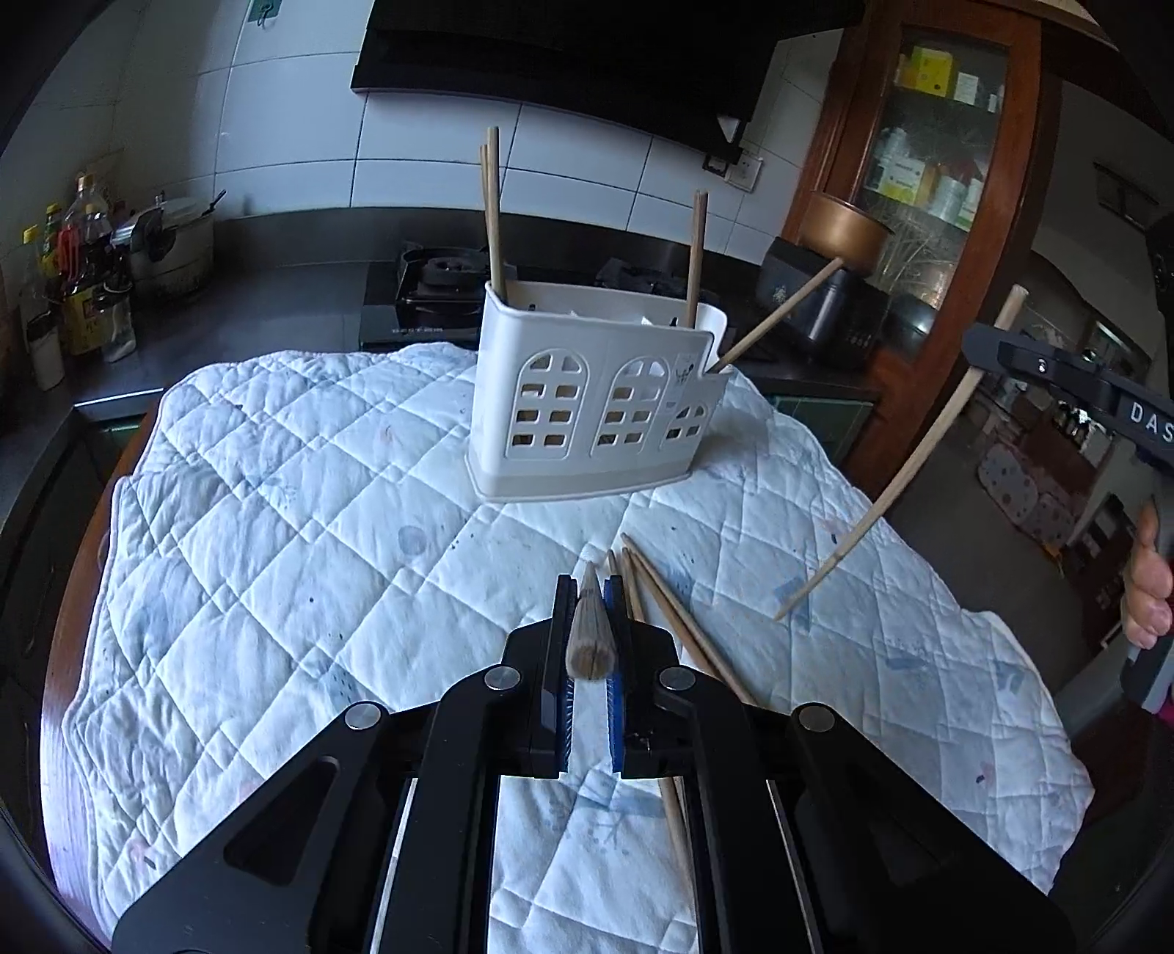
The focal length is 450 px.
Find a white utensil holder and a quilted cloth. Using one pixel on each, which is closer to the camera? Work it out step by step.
White utensil holder: at (593, 395), depth ≈ 29.1 cm
Quilted cloth: at (307, 555), depth ≈ 24.0 cm
Comparison: 24.0 < 29.1
Closer: quilted cloth
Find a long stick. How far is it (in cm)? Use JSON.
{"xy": [780, 312], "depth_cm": 27.4}
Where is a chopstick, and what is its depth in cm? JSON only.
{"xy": [698, 197], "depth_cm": 27.2}
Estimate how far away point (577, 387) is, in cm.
28.4
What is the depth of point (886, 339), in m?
0.97
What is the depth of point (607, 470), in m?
0.34
